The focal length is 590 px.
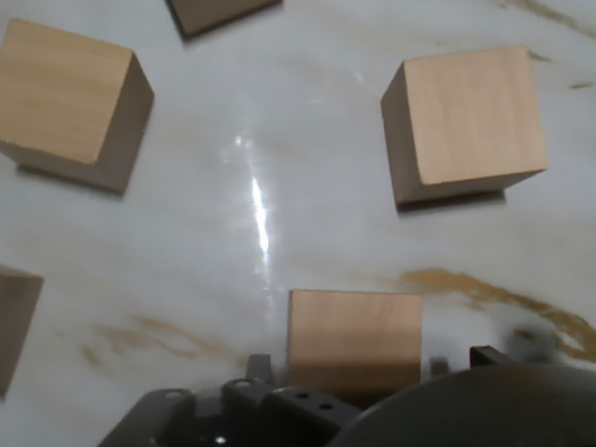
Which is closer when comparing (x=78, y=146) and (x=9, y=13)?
(x=78, y=146)

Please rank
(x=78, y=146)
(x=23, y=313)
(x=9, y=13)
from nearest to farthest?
1. (x=78, y=146)
2. (x=23, y=313)
3. (x=9, y=13)

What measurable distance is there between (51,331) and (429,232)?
17.5 centimetres

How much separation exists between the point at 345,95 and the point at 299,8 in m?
0.048

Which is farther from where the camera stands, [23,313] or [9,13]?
[9,13]

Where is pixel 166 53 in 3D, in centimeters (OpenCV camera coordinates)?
(-6.2, -8.0, 27.8)

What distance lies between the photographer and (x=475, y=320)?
0.884ft

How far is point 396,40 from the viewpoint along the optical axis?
284 millimetres

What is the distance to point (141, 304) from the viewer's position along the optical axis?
0.262 metres

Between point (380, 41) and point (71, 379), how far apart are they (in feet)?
0.685

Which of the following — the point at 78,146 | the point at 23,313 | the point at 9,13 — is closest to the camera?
the point at 78,146

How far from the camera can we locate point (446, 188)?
9.63 inches

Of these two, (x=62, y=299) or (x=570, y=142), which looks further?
(x=570, y=142)

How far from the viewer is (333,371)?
0.216 meters

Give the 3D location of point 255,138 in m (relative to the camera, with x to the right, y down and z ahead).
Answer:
(-0.020, -0.039, 0.275)

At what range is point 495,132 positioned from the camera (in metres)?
0.231

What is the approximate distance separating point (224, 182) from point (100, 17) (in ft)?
0.324

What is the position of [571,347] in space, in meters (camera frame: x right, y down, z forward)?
(0.120, 0.055, 0.270)

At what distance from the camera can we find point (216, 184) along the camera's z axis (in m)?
0.271

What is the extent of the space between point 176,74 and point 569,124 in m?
0.183

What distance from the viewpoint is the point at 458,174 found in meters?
0.228

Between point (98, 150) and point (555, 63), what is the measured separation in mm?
212

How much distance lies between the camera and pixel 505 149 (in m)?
0.231
